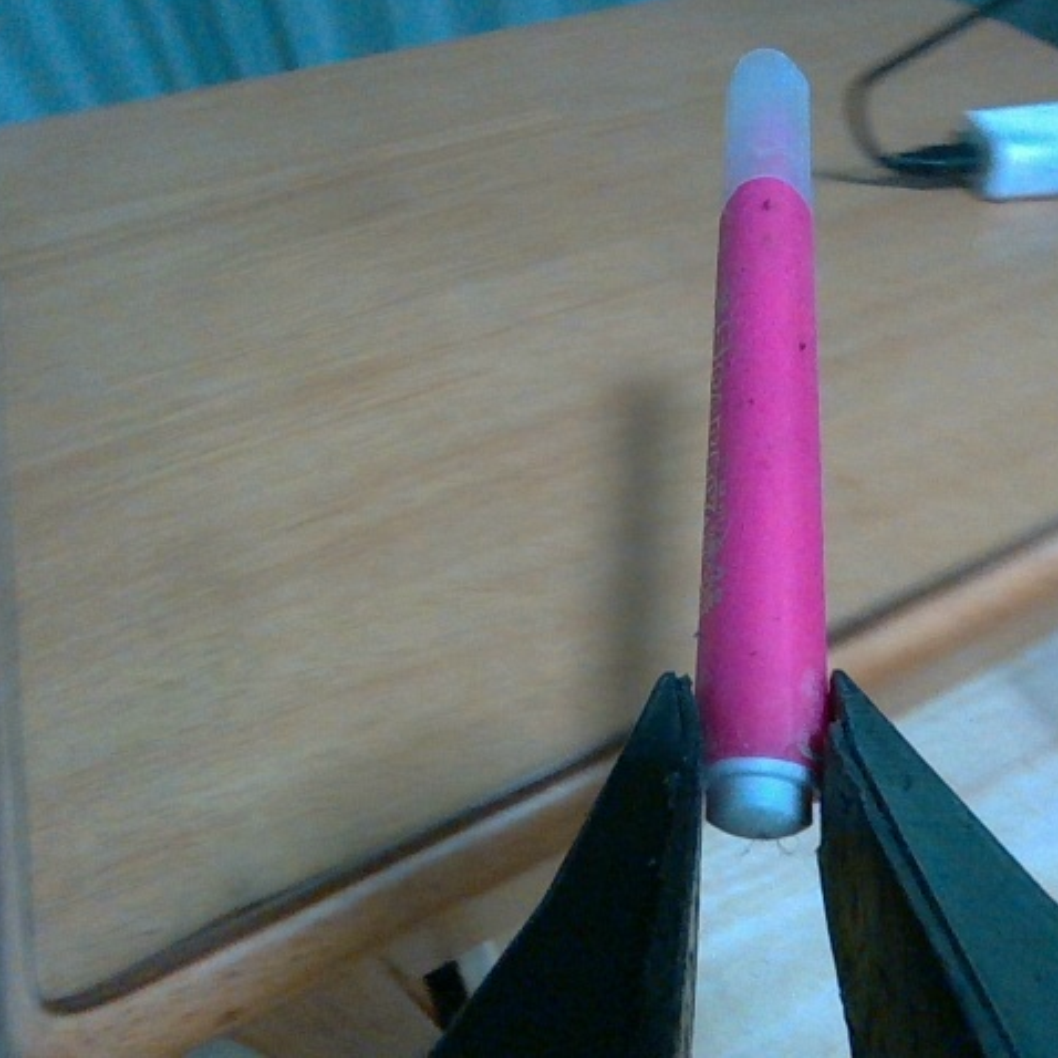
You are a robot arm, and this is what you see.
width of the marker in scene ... 1.5 centimeters.
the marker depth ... 11.4 centimeters.
